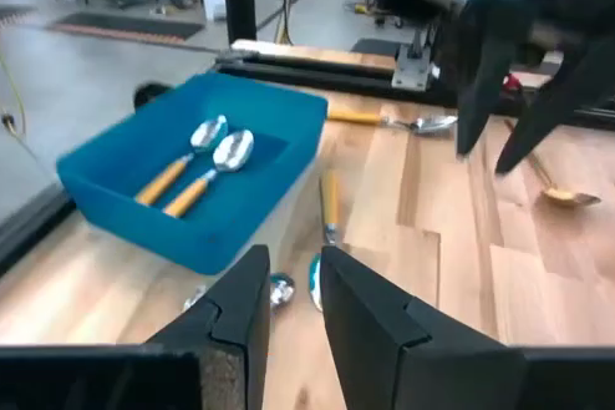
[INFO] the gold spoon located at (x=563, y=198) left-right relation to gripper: right
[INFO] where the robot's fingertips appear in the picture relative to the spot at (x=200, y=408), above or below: above
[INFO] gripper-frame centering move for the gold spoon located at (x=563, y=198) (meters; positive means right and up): [0.297, -0.089]
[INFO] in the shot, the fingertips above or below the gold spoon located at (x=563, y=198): below
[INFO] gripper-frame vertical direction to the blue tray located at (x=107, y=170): down
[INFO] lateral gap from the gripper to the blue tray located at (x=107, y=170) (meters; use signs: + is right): -0.173
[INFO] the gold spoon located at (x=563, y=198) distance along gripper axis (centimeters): 28.2
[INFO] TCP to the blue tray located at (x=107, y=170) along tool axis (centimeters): 31.5
